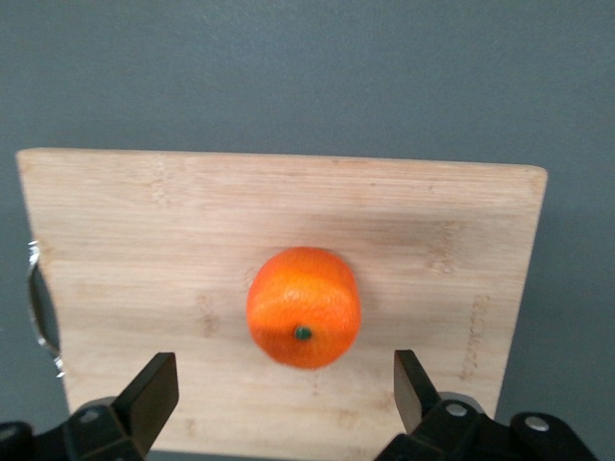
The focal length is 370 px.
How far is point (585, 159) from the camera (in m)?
0.23
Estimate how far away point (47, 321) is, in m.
0.28
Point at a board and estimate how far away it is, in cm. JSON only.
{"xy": [157, 240], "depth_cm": 24.7}
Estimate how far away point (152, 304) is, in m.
0.26
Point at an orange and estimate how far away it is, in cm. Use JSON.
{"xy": [304, 304], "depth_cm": 19.5}
